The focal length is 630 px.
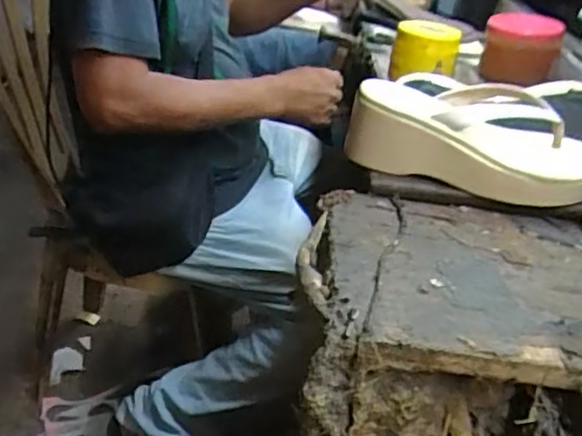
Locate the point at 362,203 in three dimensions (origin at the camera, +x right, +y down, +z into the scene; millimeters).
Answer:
(71, -14, 619)

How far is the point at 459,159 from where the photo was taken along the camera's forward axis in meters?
0.619

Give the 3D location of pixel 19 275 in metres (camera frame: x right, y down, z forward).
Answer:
(-0.714, 0.151, 1.648)

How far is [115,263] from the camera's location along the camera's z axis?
0.967 m

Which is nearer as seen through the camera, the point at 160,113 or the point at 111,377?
the point at 160,113

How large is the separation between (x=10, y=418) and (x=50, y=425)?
0.292ft

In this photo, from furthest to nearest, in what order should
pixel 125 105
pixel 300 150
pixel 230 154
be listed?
pixel 300 150 > pixel 230 154 > pixel 125 105

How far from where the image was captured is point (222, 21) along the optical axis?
104.0 cm

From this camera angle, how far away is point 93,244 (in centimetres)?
93.9

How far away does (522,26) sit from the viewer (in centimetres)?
101.2

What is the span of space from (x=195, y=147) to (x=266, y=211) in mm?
157

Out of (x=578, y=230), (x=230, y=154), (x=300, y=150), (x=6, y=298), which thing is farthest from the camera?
(x=6, y=298)

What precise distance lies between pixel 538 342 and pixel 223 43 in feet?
2.339

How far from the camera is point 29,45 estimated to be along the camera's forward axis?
1.193 m

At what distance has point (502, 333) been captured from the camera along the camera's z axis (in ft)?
1.478

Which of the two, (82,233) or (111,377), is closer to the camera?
(82,233)

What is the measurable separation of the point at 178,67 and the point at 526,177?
19.83 inches

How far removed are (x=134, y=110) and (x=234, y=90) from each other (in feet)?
0.492

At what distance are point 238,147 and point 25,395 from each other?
0.714m

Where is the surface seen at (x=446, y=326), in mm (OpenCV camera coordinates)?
(112, 78, 452)

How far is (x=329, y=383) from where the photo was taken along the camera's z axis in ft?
1.393

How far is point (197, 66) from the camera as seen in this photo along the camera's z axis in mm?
921

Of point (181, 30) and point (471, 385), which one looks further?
point (181, 30)
